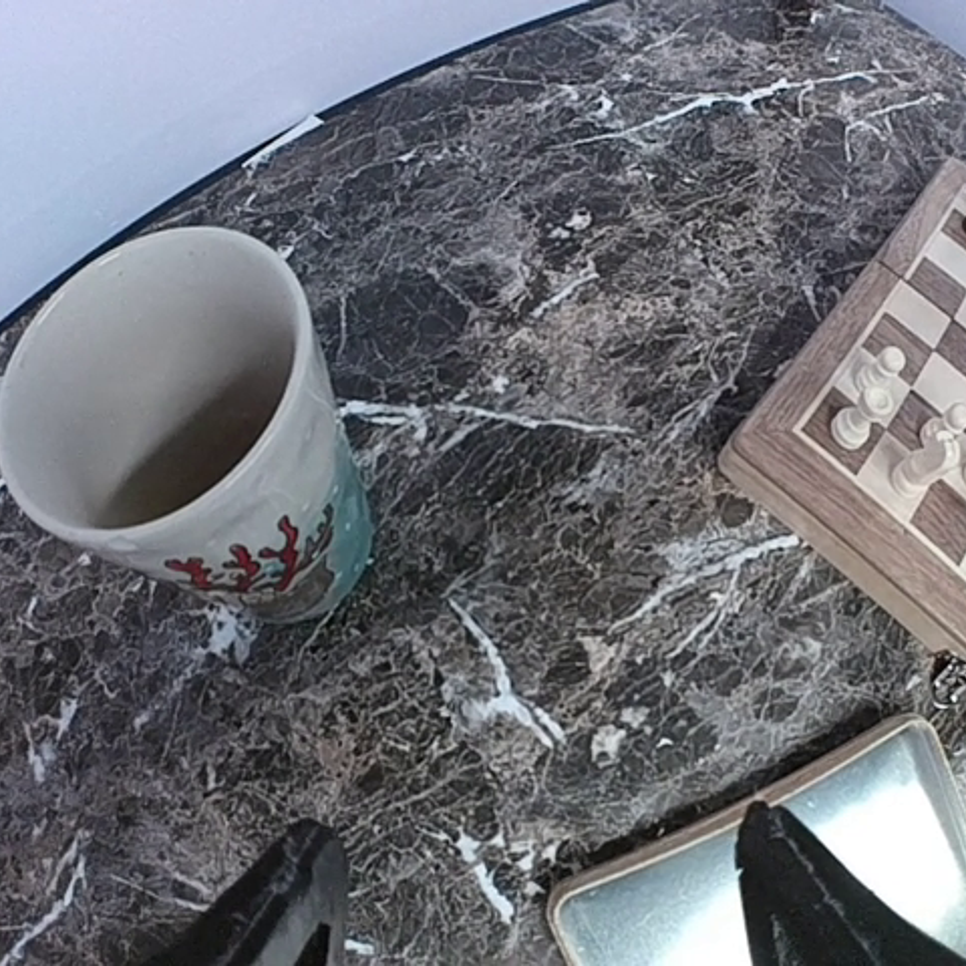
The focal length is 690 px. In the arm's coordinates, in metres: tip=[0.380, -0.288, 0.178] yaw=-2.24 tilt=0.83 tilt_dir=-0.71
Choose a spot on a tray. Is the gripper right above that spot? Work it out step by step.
Tray: pixel (898, 806)
Spot straight below the gripper: (525, 803)
Gap right in the picture ≈ 0.153 m
Gap up in the picture ≈ -0.015 m
Picture right, in the arm's axes = (cos(yaw), sin(yaw)) = (cos(-2.24), sin(-2.24)) = (-0.620, -0.784)
Picture up, in the arm's axes = (-sin(yaw), cos(yaw)) = (0.784, -0.620)
Move = gap right · picture right + gap up · picture up = 0.153 · (-0.620, -0.784) + (-0.015) · (0.784, -0.620) = (-0.107, -0.111) m
New position = tip + move = (0.380, -0.288) + (-0.107, -0.111) = (0.273, -0.399) m
Distance to move = √((-0.107)² + (-0.111)²) = 0.154 m
Lined up (within 0.02 m)? 0.154 ≥ 0.02, so no
